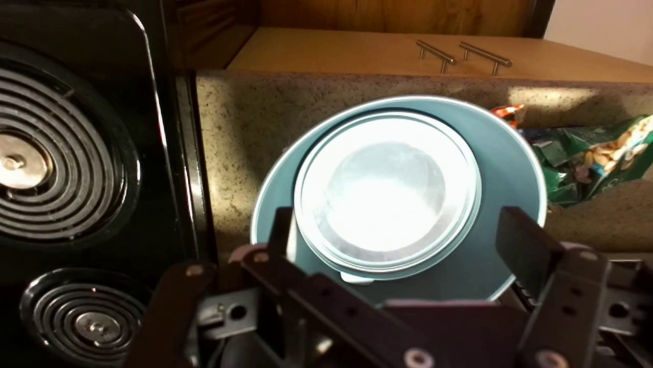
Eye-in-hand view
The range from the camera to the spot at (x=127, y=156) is 38.7 cm.
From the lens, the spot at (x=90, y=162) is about 38.4 cm away.
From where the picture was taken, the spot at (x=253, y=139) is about 44.8 cm away.
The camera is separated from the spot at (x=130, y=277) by 46.2 cm.
